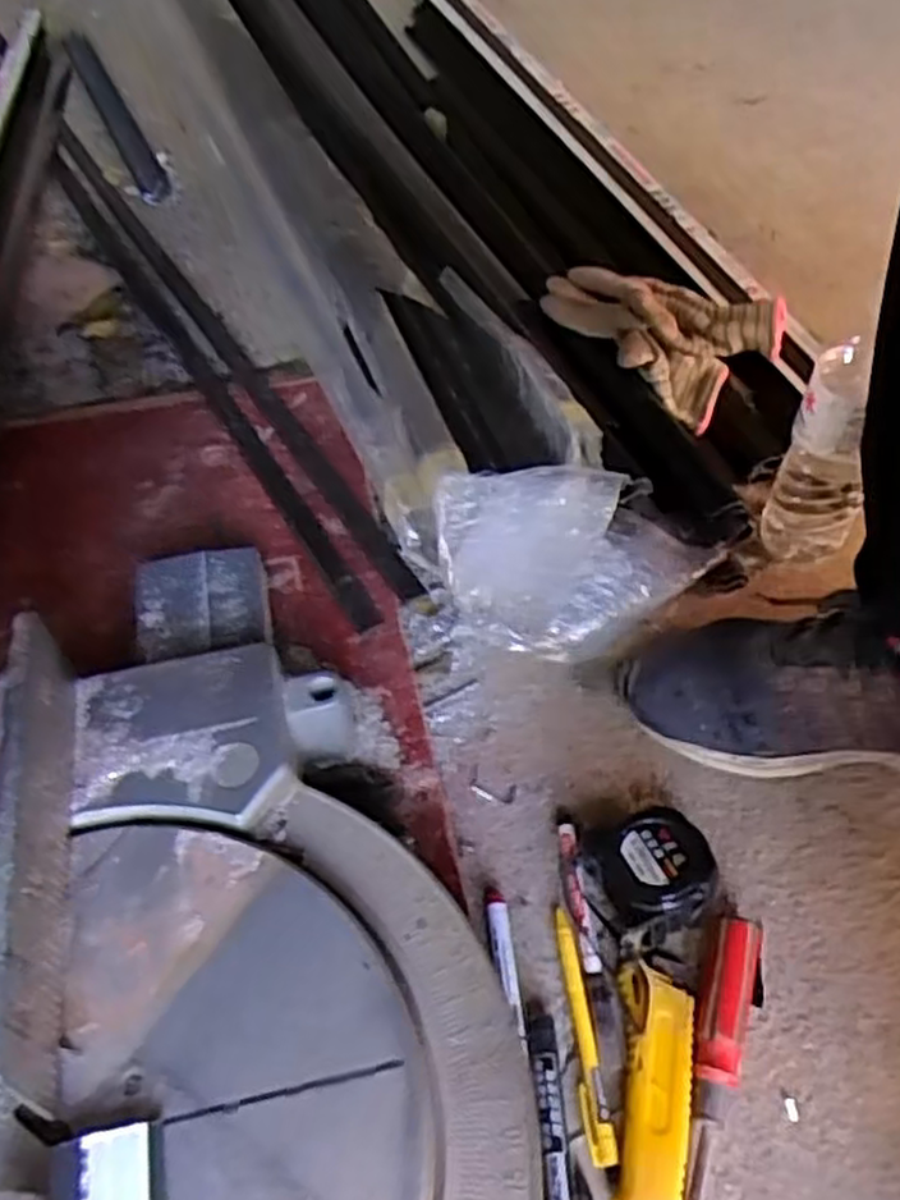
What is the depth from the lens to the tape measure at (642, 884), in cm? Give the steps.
Edges: (588, 903), (714, 855)
True span parallel to the image plane ≈ 7.7 cm
Span in pixels = √((714 - 588)² + (903 - 855)²) = 135 px
Focal length ≈ 930 px
Distance from the camera = focal length · true span / span in pixels = 930 · 7.7 / 135 = 53.0 cm
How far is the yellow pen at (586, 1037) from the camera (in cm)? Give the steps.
Edges: (557, 907), (607, 1170)
True span parallel to the image plane ≈ 14.3 cm
Span in pixels = √((607 - 557)² + (1170 - 907)²) = 268 px
Distance from the camera = focal length · true span / span in pixels = 930 · 14.3 / 268 = 49.6 cm
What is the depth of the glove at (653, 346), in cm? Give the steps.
Edges: (540, 304), (781, 348)
True span parallel to the image plane ≈ 21.3 cm
Span in pixels = √((781 - 540)² + (348 - 304)²) = 245 px
Distance from the camera = focal length · true span / span in pixels = 930 · 21.3 / 245 = 80.9 cm
